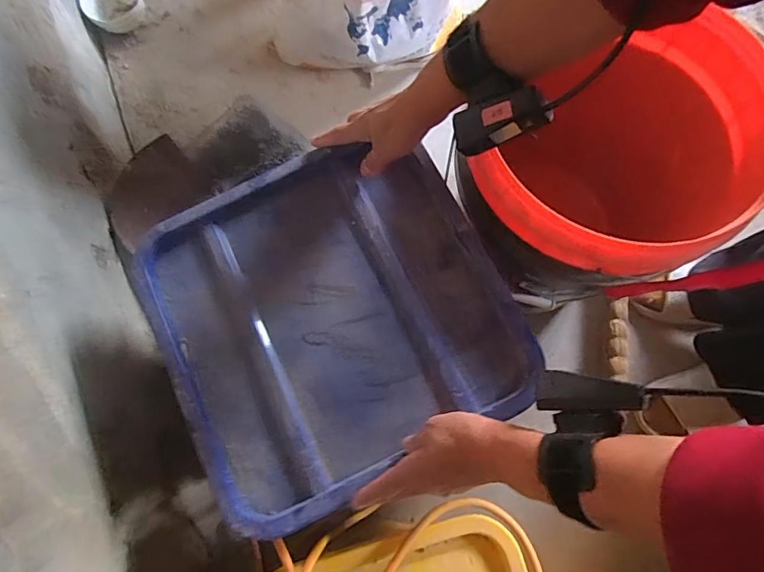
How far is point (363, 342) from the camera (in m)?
0.45
